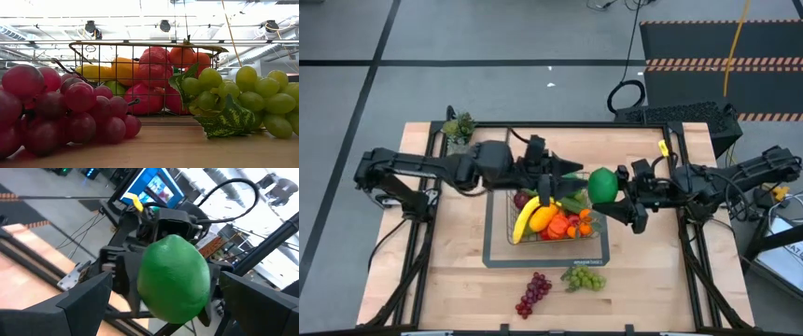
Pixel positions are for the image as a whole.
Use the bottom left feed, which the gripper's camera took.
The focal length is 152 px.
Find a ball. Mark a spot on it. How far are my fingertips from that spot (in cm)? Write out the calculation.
Where the fingertips would meet: pixel (164, 279), depth ≈ 11.0 cm
Ball: pixel (175, 285), depth ≈ 11.8 cm
Forward = object depth - fingertip depth = 11.8 - 11.0 = 0.8 cm
Right of the fingertips ≈ 0.9 cm
Down from the fingertips ≈ 0.6 cm
Total distance = √(forward² + right² + down²) = √(0.8² + 0.9² + 0.6²) = 1.3 cm
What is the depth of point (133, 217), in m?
0.550
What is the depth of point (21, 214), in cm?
193.5
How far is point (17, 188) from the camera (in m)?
2.280
